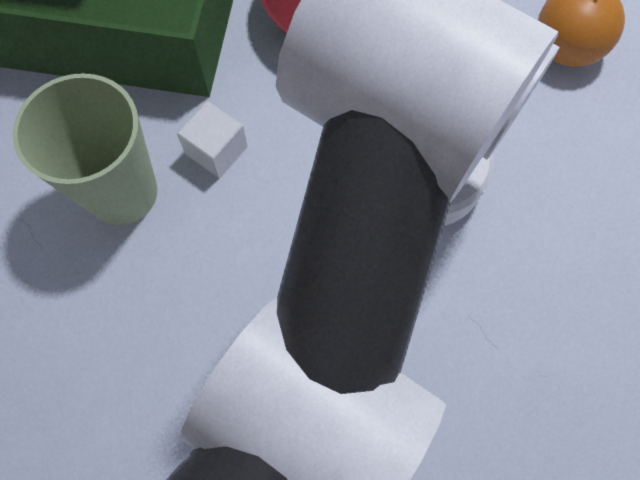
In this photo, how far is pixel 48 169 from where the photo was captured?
16.40 inches

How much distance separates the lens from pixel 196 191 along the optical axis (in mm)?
486

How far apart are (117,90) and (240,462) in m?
0.27

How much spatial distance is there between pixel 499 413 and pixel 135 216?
295mm

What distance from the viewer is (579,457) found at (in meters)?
0.43

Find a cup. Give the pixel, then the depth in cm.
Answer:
[86,143], 45.5 cm

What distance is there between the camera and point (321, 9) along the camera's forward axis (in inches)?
8.34

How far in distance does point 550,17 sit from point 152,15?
324 mm

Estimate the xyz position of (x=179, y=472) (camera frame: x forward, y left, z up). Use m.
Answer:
(0.232, 0.052, -0.085)

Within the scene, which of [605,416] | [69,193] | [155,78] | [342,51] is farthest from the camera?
[155,78]

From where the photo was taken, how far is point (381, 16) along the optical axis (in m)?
0.21

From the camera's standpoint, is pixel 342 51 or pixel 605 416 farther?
pixel 605 416

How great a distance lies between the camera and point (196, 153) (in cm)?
47.3

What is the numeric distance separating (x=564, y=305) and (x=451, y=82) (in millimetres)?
307

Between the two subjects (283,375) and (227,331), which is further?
(227,331)

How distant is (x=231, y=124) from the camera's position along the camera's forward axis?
46.6 centimetres

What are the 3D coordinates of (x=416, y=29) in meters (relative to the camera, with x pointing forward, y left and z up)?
(0.205, -0.031, 0.068)

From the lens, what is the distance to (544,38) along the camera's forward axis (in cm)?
20.7
